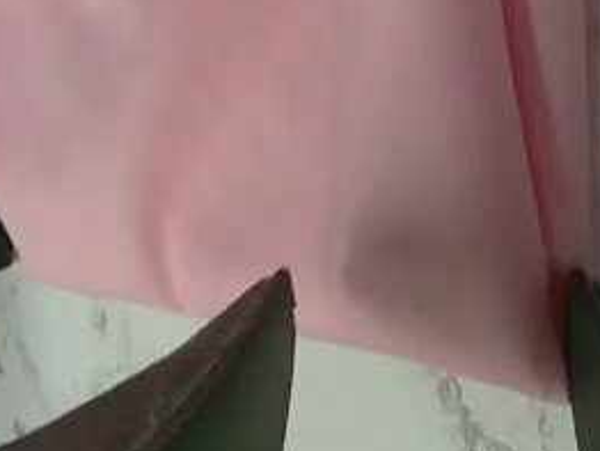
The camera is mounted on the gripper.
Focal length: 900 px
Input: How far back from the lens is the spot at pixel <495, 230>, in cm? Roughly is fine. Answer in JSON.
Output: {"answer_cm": 14}
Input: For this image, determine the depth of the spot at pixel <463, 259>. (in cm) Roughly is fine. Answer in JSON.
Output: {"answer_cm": 14}
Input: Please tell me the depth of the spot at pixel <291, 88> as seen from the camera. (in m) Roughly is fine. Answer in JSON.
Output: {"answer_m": 0.17}
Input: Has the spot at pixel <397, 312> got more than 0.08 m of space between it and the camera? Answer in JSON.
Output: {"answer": true}
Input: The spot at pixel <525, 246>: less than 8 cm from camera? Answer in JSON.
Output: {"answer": false}
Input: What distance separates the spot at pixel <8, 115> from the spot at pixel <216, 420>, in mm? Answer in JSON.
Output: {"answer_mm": 173}
